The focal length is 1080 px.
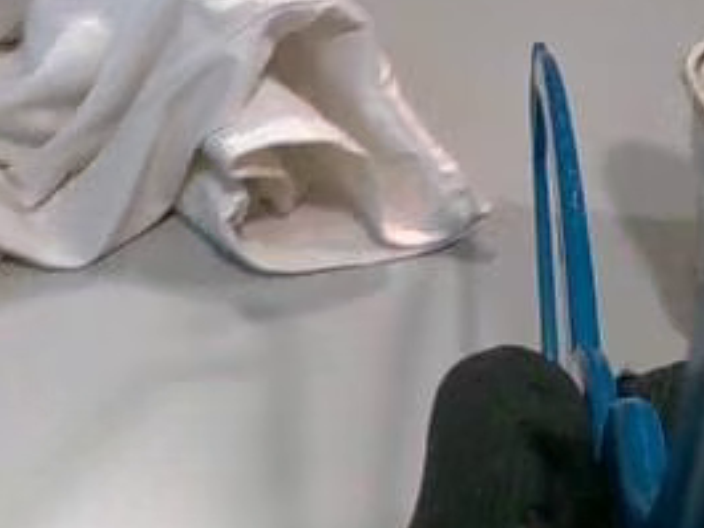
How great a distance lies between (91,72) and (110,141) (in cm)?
1.7

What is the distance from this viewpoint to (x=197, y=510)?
22.5 centimetres

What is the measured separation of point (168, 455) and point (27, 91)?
0.336ft

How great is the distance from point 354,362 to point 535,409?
0.193 metres

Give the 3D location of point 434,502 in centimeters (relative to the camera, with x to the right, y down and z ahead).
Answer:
(0.5, 1.6, 7.1)

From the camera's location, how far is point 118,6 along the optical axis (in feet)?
0.945

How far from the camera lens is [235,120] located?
0.283 meters

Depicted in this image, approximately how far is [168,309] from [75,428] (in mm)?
45

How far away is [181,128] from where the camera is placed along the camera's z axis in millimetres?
286

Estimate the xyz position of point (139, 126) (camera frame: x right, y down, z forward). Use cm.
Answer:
(-5.2, -3.4, 28.5)

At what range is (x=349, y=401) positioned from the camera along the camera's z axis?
25.5 cm

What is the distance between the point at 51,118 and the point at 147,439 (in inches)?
3.63

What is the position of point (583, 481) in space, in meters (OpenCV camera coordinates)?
(0.015, 0.015, 0.069)

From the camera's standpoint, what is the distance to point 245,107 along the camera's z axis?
28.5cm

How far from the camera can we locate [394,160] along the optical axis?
0.308 metres

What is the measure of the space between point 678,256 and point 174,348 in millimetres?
152

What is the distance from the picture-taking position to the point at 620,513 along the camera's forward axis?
0.067m

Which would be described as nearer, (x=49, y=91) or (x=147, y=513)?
(x=147, y=513)

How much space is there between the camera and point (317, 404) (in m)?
0.254
